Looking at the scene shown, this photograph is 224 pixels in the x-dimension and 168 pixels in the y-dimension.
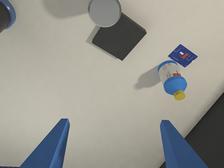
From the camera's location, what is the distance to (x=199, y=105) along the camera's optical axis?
27.63 inches

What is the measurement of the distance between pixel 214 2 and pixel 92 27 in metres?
0.331

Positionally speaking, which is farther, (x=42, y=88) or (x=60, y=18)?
(x=42, y=88)

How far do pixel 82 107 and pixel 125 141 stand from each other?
369 mm

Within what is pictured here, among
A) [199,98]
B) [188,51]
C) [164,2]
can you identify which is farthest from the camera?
[199,98]

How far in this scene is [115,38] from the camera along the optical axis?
45.9 centimetres

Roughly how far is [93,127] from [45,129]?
24.5 cm

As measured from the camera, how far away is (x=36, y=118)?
753mm

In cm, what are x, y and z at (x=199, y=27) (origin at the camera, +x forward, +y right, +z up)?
(46.3, 25.3, 16.4)

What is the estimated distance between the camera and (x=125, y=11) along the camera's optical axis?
17.04 inches

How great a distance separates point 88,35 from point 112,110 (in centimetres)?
36.8

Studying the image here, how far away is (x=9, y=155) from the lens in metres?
1.019

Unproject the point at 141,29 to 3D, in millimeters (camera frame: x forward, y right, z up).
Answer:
(441, 80, 150)

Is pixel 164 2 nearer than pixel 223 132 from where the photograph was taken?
Yes

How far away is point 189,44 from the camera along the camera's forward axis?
1.642 feet

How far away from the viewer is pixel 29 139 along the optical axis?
88.3 cm

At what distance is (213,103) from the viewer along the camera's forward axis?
0.693 metres
